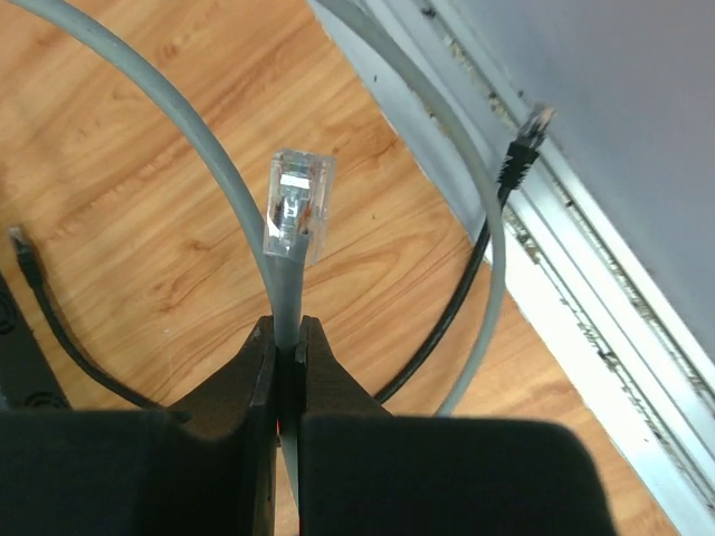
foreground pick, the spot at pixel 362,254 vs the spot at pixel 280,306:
The spot at pixel 280,306
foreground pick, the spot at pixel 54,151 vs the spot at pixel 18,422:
The spot at pixel 18,422
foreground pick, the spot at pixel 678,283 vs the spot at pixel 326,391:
The spot at pixel 326,391
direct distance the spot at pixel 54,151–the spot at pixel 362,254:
21.7 cm
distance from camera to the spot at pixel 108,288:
30.1 cm
